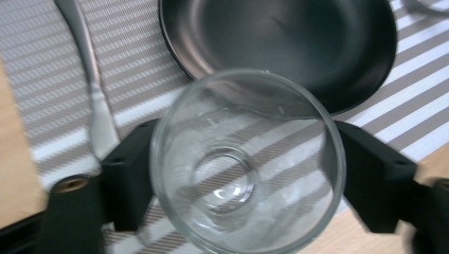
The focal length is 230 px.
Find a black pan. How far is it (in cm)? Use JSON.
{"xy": [285, 48], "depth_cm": 21.1}
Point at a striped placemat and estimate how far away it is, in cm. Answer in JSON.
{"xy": [47, 79], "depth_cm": 18.9}
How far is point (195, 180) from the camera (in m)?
0.17
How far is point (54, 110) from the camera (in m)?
0.18
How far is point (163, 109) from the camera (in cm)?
19.0
